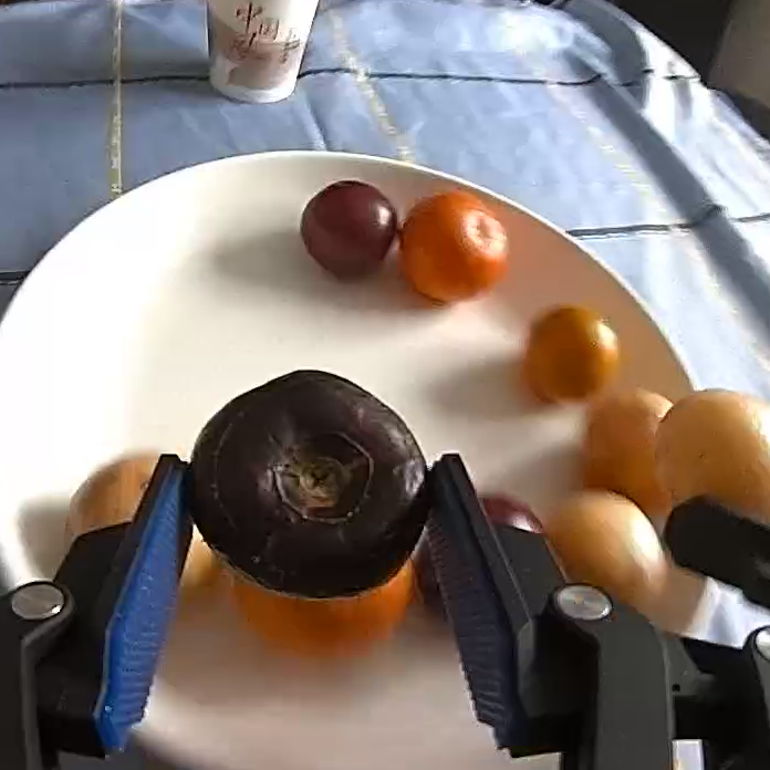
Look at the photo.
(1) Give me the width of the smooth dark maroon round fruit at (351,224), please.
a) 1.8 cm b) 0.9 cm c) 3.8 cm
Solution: c
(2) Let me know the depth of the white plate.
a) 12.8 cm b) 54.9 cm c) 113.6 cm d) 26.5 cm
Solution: d
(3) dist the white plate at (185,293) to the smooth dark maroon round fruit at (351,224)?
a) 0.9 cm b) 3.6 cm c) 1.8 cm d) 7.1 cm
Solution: d
